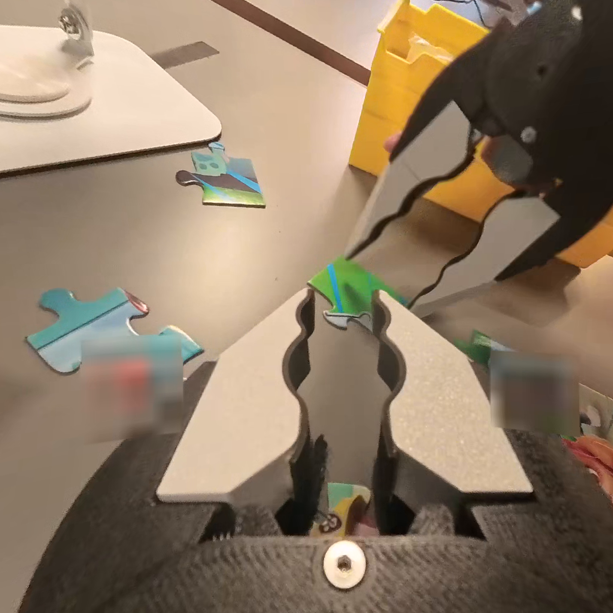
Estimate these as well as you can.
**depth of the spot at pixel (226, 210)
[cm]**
25.1cm

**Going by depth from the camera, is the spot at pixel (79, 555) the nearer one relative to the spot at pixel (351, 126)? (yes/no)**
yes

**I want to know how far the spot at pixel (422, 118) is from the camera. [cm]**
17.1cm

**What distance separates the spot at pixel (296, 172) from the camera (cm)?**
30.1cm

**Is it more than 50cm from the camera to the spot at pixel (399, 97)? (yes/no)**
no

